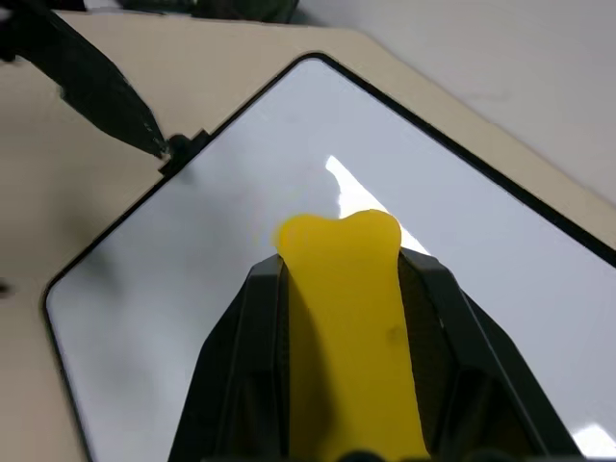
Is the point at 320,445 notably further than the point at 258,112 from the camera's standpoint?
No

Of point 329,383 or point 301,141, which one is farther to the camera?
point 301,141

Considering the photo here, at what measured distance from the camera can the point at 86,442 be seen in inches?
6.16

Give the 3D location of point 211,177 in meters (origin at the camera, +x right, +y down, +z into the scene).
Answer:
(-0.046, -0.027, 0.191)

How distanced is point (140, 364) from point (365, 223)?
12.3 cm

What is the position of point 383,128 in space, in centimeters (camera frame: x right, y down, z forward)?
(3.5, -4.5, 16.7)

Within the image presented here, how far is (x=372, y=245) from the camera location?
97 millimetres

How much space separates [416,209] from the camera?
0.15 meters

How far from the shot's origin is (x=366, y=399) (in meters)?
0.08

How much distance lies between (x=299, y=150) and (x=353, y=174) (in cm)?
3.1

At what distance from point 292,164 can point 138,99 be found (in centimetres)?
7.1

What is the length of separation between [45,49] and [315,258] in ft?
0.45

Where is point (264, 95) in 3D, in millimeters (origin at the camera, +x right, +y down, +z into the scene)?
(-21, -71, 200)

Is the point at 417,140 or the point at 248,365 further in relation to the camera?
the point at 417,140

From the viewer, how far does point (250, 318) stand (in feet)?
0.23

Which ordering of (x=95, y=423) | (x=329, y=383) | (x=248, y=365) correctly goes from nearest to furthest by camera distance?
(x=248, y=365)
(x=329, y=383)
(x=95, y=423)

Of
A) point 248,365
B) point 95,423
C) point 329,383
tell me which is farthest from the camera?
point 95,423

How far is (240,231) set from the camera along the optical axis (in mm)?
175

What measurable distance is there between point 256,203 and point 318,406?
0.11 meters

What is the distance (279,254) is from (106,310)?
4.85 inches

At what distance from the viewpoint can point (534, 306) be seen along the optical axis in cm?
12.3

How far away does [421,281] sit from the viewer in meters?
0.08

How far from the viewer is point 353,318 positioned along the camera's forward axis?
0.09 m
